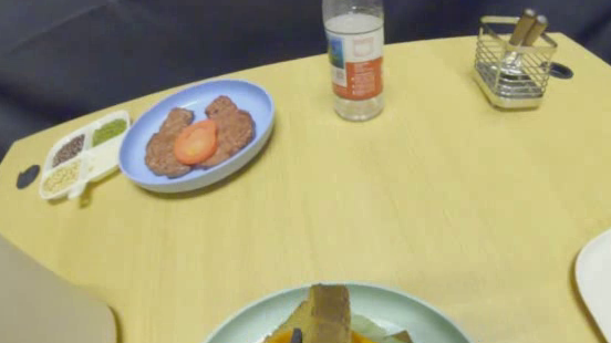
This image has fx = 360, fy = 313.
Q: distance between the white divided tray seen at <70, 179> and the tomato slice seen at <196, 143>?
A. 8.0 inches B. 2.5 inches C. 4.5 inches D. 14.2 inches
A
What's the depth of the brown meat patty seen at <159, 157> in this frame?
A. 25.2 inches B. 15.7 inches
B
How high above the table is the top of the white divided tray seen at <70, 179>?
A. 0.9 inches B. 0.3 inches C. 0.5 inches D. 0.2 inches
A
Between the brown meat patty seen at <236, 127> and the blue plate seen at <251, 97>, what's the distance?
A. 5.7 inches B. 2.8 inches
B
